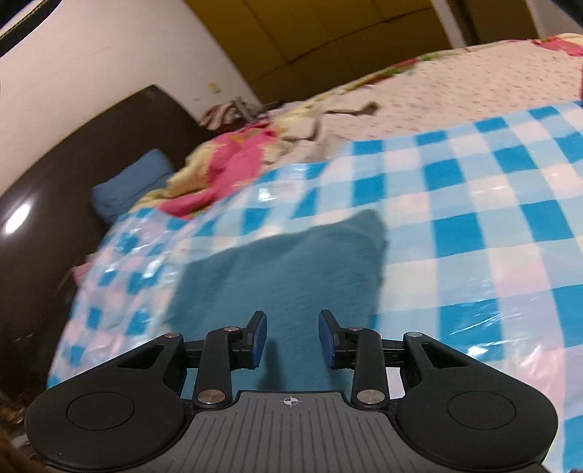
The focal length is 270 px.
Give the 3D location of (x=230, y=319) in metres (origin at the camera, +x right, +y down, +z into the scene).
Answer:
(-0.048, 0.052, 0.201)

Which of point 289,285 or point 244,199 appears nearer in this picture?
point 289,285

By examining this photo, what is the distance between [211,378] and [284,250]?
189mm

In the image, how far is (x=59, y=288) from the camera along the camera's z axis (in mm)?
644

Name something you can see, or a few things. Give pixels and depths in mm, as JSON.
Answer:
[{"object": "sheet", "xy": [474, 204], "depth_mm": 257}]

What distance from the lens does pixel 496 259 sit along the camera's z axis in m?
0.198

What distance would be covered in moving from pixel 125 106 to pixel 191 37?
1077mm

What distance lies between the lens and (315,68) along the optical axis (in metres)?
1.783

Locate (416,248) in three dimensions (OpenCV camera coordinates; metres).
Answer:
(0.129, -0.004, 0.261)

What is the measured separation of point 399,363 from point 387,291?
16.6 cm

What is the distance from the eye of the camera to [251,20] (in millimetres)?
1548

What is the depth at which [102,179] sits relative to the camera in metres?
0.854

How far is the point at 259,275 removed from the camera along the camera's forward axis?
23.0 centimetres

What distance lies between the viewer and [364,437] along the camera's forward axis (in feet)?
0.146

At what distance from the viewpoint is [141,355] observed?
6.7 cm

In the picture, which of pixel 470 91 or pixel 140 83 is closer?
pixel 470 91

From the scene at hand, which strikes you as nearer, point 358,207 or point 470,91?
point 358,207

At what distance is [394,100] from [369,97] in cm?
16.8
